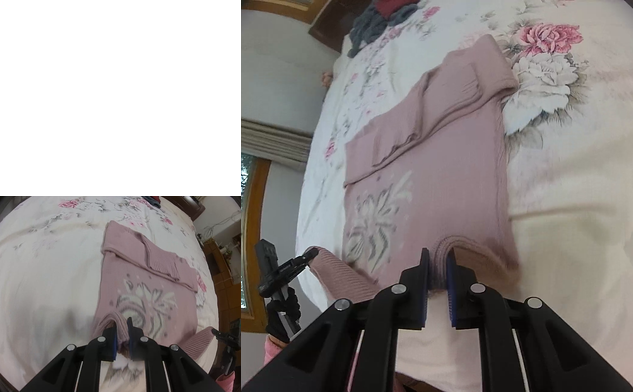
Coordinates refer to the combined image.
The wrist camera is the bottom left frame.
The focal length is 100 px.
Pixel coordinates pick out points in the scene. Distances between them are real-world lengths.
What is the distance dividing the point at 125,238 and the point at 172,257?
258mm

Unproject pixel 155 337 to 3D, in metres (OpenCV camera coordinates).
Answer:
(0.093, 0.117, 0.235)

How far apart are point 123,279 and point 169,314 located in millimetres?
182

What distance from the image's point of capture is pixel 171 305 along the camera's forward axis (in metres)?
0.298

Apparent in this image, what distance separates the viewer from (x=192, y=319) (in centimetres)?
32.3

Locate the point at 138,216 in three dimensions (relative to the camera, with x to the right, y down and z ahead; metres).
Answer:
(0.095, -0.425, 0.414)

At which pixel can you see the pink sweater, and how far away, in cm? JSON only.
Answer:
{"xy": [147, 290], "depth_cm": 27.9}

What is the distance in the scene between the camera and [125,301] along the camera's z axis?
0.232 metres

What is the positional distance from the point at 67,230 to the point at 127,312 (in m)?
0.291

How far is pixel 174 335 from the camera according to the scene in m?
0.264

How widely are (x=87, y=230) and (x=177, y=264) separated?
412 mm

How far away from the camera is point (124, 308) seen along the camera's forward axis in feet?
0.731

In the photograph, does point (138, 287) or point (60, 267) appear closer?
point (60, 267)

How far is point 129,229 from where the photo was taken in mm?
338

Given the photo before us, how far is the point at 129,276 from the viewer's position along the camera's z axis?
0.265 m

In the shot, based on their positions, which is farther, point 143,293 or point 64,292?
point 143,293

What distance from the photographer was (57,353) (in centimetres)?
13.7

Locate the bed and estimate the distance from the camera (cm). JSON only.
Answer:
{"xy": [41, 271], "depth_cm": 16.5}

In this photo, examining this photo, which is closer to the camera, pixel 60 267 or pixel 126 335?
pixel 126 335
